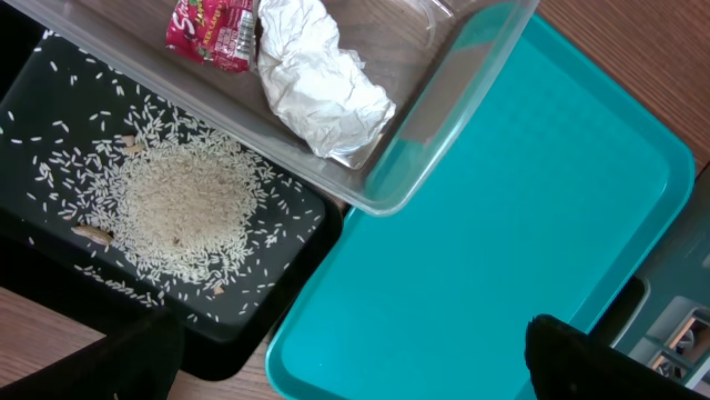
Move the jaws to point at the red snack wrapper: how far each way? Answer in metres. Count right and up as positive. -0.105, +0.071
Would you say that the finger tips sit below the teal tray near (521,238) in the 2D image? yes
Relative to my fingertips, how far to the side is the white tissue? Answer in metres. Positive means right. -0.021
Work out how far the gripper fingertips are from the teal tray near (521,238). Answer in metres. 0.318
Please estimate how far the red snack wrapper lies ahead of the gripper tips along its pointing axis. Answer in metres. 0.215
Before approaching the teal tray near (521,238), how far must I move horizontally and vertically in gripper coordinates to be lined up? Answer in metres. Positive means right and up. +0.168, -0.122
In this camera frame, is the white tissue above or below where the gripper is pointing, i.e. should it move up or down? up
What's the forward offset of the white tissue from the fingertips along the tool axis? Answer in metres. 0.189
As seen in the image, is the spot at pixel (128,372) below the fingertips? yes
